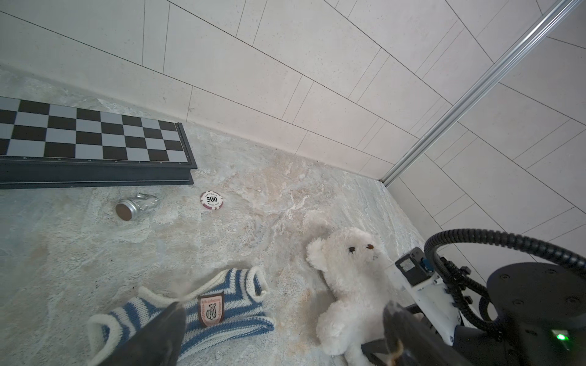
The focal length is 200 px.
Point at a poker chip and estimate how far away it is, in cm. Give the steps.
Pixel: (211, 200)
Endpoints: (201, 195), (221, 205)
Size in the image = sqrt((221 - 201)**2 + (205 - 195)**2) = 22 px
Physical size ~ 3.9 cm
Depth = focal length * physical size / size in the image = 200 * 3.9 / 22 = 35.5 cm
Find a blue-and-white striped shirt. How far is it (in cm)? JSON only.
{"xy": [234, 316], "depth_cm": 26.2}
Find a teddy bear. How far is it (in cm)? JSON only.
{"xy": [349, 285], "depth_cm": 32.7}
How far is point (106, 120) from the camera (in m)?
0.330
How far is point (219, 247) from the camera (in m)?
0.322
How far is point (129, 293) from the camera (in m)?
0.234
